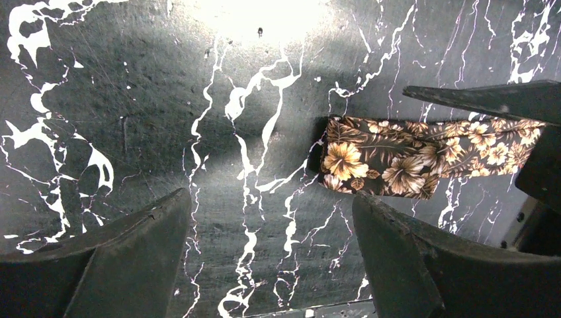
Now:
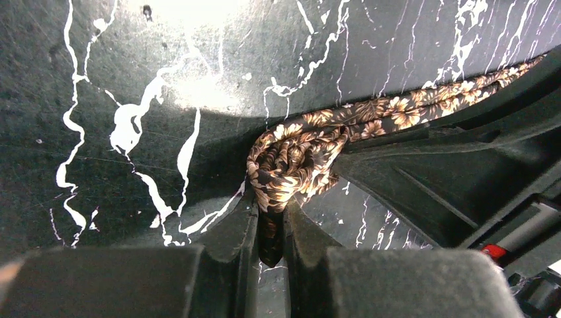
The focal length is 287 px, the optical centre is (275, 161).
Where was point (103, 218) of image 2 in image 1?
[210, 163]
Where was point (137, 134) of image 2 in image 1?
[241, 108]
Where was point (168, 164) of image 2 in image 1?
[256, 133]
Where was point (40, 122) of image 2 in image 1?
[191, 91]
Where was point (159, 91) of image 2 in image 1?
[259, 82]
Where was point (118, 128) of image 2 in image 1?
[231, 102]
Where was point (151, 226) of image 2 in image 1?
[237, 177]
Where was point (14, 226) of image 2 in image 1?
[164, 154]
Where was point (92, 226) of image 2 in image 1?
[203, 167]
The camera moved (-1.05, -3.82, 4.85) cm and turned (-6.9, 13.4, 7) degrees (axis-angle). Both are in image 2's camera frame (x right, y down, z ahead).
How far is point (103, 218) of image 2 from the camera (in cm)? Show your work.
Match in image 1: (210, 163)
Lens distortion: small
Corrected for the turn = (210, 163) rotated by (6.9, -13.4, -7) degrees = (132, 140)
Disparity in y = 140 - 218 = -78 px
Pixels from centre = 140 - 161 = -21 px
Depth = (focal length * move down - pixels from centre * move ahead) / disparity = (287 * (-3.82) - (-21) * 4.85) / (-78) = (-1096.34 - (-101.85)) / (-78) = -994.49 / (-78) = 12.7 cm
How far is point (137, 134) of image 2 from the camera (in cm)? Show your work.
Match in image 1: (241, 108)
Lens distortion: small
Corrected for the turn = (241, 108) rotated by (6.9, -13.4, -7) degrees = (158, 76)
Disparity in y = 76 - 134 = -58 px
Pixels from centre = 76 - 161 = -85 px
Depth = (focal length * move down - pixels from centre * move ahead) / disparity = (287 * (-3.82) - (-85) * 4.85) / (-58) = (-1096.34 - (-412.25)) / (-58) = -684.09 / (-58) = 11.8 cm
